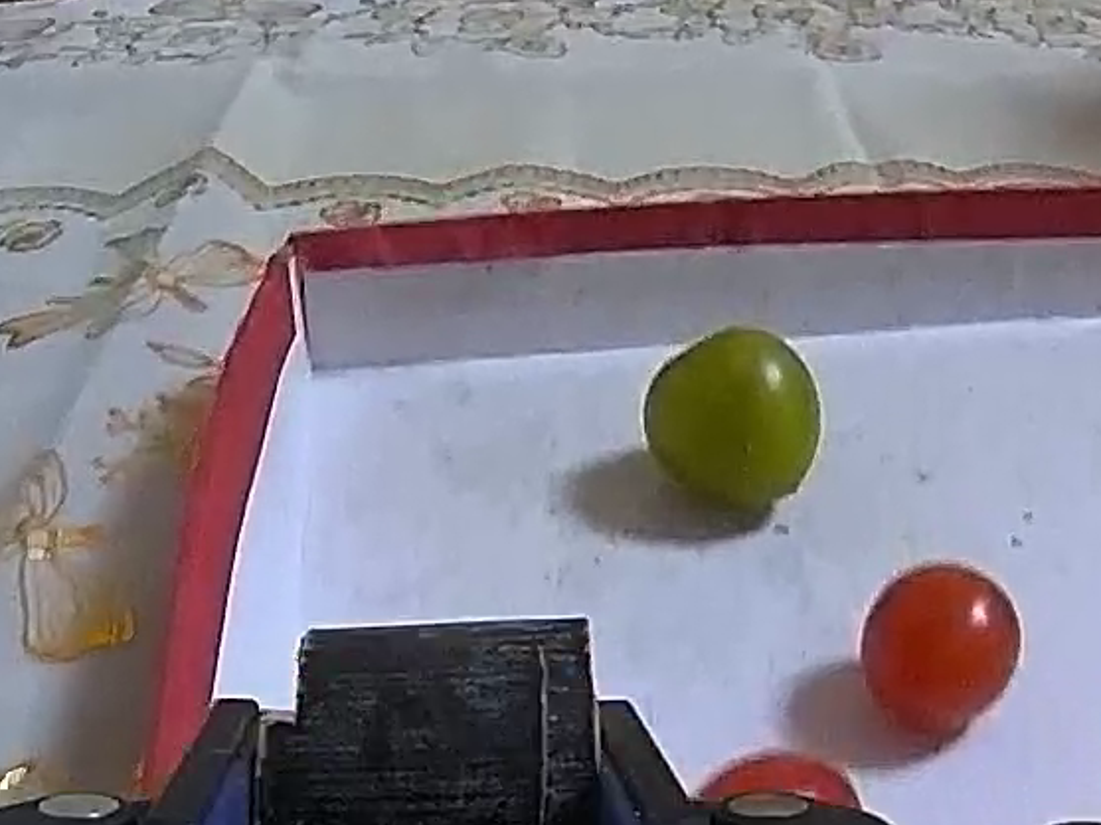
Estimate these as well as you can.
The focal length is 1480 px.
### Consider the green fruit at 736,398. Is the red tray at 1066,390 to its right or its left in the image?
right

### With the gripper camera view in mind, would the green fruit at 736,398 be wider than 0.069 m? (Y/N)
N

